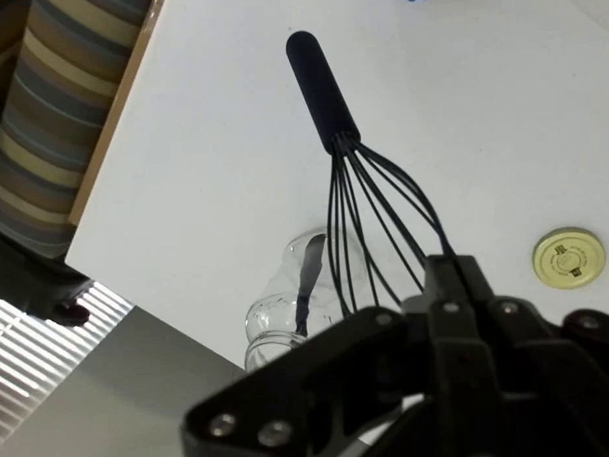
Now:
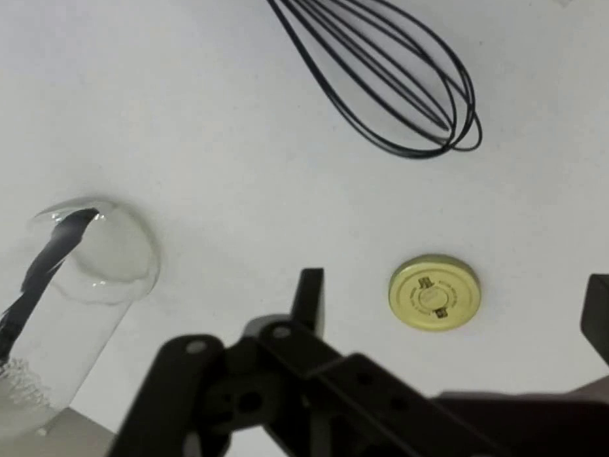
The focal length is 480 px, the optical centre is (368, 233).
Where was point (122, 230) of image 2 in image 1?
[343, 245]
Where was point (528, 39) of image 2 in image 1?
[608, 66]
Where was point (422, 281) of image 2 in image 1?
[557, 248]
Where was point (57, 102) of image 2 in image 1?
[302, 167]
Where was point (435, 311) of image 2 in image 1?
[571, 271]
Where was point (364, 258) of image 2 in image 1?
[511, 239]
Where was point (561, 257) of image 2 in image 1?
out of view
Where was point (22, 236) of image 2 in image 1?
[272, 262]
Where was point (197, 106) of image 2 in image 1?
[391, 152]
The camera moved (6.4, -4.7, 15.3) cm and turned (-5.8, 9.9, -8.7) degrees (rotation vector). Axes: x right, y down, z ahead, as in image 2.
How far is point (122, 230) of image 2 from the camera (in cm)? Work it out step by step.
Same point in image 1: (343, 245)
Lens distortion: small
Without the rotation = (343, 245) rotated by (5.8, -9.9, 8.7) degrees = (260, 186)
Parallax in x = 260 − 122 = 138 px
Pixels from centre = 260 − 368 = -108 px
Depth = (focal length × move right − pixels from centre × move ahead) ÷ parallax = (480 × 6.4 − (-108) × 15.3) ÷ 138 = (3072 − (-1652.4)) ÷ 138 = 4724.4 ÷ 138 = 34.2 cm
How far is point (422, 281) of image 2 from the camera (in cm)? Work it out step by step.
Same point in image 1: (557, 248)
Lens distortion: small
Without the rotation = (557, 248) rotated by (5.8, -9.9, 8.7) degrees = (466, 221)
Parallax in y = 221 − 281 = -60 px
Pixels from centre = 221 − 233 = -12 px
Depth = (focal length × move down − pixels from centre × move ahead) ÷ parallax = (480 × (-4.7) − (-12) × 15.3) ÷ (-60) = (-2256 − (-183.6)) ÷ (-60) = -2072.4 ÷ (-60) = 34.5 cm
